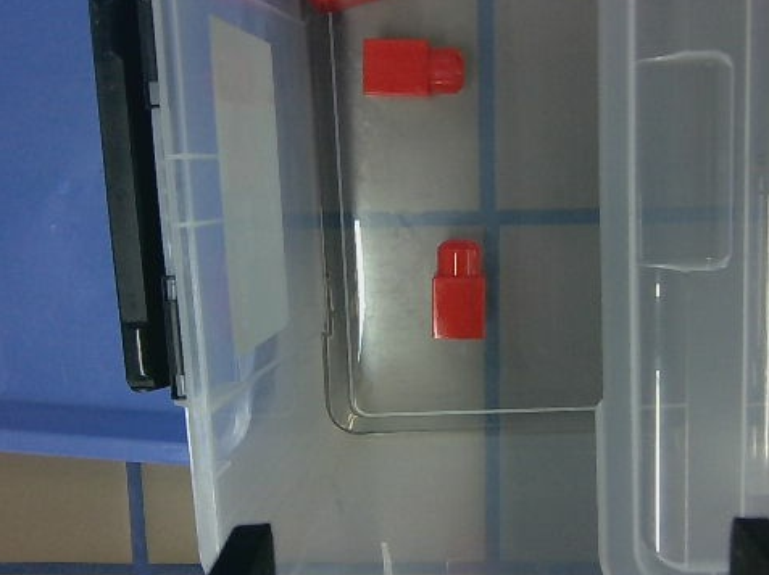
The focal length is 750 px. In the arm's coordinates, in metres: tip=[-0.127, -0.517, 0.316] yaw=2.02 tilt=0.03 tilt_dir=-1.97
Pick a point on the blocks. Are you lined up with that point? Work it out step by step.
Blocks: at (458, 289)
Spot straight below the gripper: (472, 322)
Gap right in the picture ≈ -0.008 m
Gap up in the picture ≈ 0.020 m
Picture right, in the arm's axes = (cos(yaw), sin(yaw)) = (cos(2.02), sin(2.02)) = (-0.434, 0.901)
Picture up, in the arm's axes = (-sin(yaw), cos(yaw)) = (-0.901, -0.434)
Move = gap right × picture right + gap up × picture up = -0.008 × (-0.434, 0.901) + 0.020 × (-0.901, -0.434) = (-0.015, -0.016) m
Target = tip + move = (-0.127, -0.517) + (-0.015, -0.016) = (-0.142, -0.533) m
Length of the move = √((-0.015)² + (-0.016)²) = 0.022 m
Lined up (within 0.02 m)? 0.022 ≥ 0.02, so no
